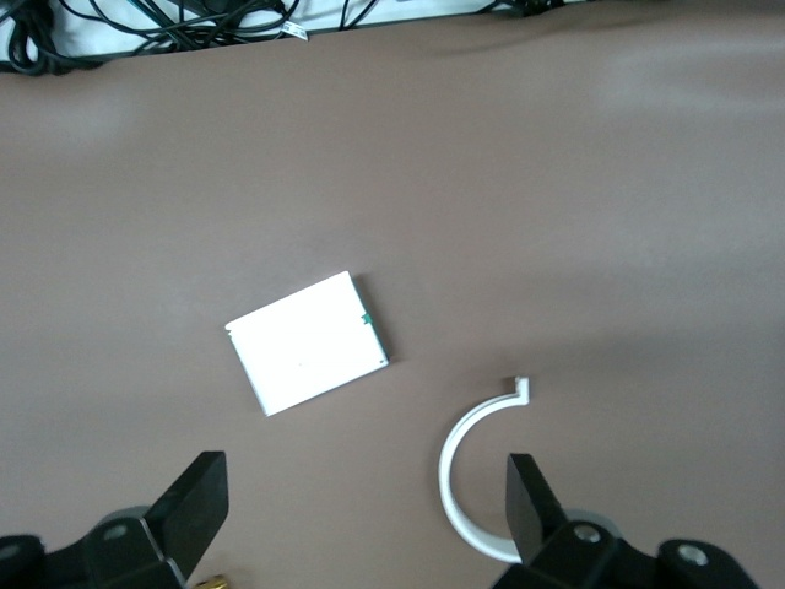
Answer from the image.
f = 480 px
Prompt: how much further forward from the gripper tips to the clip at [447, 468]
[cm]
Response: 29.6 cm

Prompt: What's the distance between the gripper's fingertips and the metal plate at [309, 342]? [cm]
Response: 30.5 cm

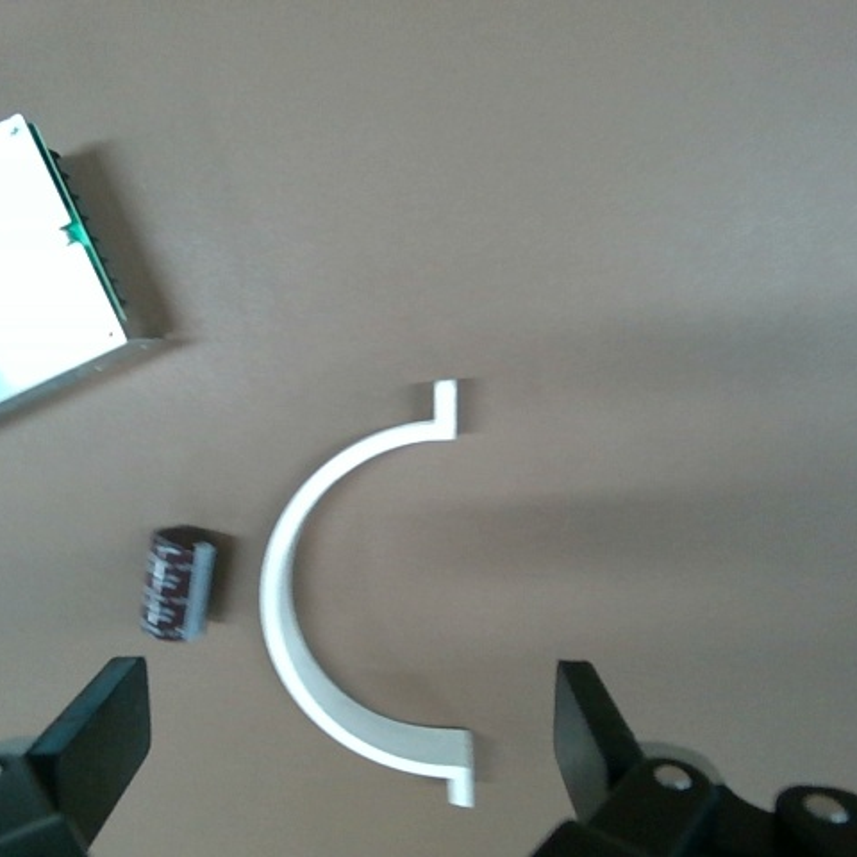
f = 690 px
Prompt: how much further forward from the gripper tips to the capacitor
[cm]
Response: 14.6 cm

